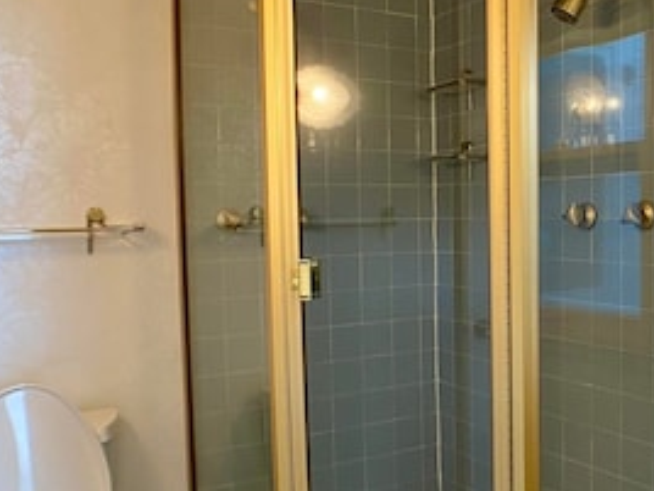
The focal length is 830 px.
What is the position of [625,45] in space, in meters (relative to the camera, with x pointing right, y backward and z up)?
(0.76, -2.02, 0.51)

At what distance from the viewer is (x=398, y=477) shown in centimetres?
256

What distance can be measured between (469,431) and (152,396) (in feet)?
3.51

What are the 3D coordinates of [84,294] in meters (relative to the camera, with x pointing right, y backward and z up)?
(-0.71, -2.64, -0.15)

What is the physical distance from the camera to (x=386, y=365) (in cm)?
254

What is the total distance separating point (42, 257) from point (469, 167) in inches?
51.1

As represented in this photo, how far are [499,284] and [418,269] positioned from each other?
73 centimetres

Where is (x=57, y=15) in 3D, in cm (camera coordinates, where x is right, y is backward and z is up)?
(-76, -260, 66)

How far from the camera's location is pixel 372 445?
2500mm

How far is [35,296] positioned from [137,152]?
1.71 feet

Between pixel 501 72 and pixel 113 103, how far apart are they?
52.4 inches

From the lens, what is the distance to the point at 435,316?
8.35 feet

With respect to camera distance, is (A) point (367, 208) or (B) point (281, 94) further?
(A) point (367, 208)

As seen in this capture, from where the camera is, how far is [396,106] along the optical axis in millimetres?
2503

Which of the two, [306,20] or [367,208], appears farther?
[367,208]

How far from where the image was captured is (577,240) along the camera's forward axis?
196 cm

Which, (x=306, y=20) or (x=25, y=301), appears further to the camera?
(x=25, y=301)

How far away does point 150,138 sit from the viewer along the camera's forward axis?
270 centimetres

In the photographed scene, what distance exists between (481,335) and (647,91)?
0.75 metres

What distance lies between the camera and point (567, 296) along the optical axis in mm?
1945

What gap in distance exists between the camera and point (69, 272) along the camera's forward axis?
8.62 feet
